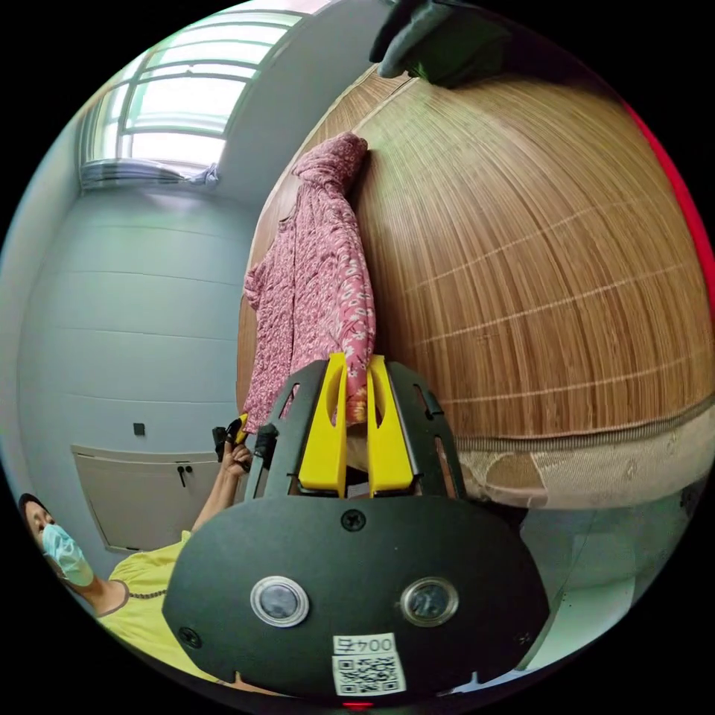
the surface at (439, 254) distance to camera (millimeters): 205
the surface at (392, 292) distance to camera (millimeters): 257
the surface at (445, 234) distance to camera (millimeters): 196
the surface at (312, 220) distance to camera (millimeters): 414
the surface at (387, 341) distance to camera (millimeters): 263
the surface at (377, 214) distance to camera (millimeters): 281
